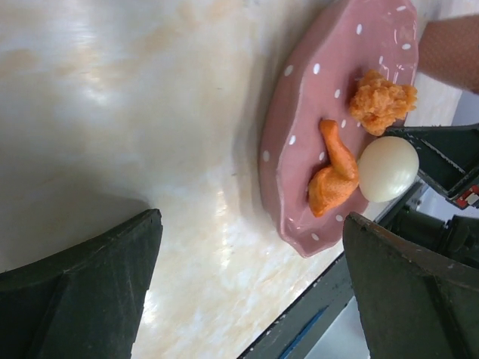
With the camera turning leftward, would whatever is at the centre of the current view leave the shot later or earlier than the egg at (389, 162)?
later
To push the egg at (389, 162) off the farther of the photo's left and right edges, which side of it do I poke, left or right?
right
